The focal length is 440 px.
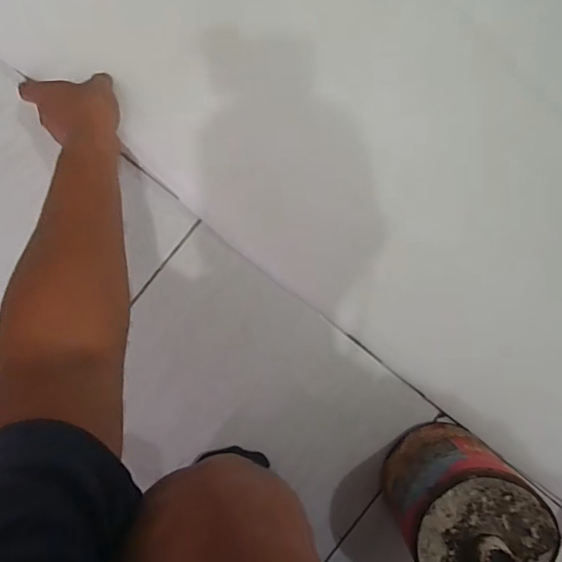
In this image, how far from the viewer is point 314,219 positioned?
535 millimetres

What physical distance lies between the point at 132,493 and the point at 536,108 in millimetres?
723

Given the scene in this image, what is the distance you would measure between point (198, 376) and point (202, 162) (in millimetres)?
257

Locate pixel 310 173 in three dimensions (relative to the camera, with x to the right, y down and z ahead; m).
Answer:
(0.036, -0.126, 0.526)

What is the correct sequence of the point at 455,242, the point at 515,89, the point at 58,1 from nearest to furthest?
the point at 58,1 → the point at 515,89 → the point at 455,242

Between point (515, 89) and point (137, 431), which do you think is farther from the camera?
point (515, 89)

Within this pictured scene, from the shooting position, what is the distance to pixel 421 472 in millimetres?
471

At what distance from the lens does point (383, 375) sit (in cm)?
55.9

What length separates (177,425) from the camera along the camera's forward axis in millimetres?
548

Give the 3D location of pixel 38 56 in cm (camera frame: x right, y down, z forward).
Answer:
(-26.4, -24.5, 50.9)

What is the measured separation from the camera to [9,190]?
0.521 metres

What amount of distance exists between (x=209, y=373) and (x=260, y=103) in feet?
1.071

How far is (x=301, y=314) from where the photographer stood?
21.53 inches

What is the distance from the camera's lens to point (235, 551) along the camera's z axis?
0.203 m

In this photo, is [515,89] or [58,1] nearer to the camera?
[58,1]

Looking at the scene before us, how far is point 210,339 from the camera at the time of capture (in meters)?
0.545

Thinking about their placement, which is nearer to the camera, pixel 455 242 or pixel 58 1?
pixel 58 1

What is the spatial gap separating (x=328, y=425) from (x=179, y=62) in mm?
464

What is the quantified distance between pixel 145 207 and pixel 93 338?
267 millimetres

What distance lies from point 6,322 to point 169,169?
0.272m

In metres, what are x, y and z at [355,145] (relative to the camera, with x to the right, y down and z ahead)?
(0.087, -0.157, 0.519)

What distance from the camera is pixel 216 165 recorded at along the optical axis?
0.532 meters

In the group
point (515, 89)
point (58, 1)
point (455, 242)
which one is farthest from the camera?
point (455, 242)
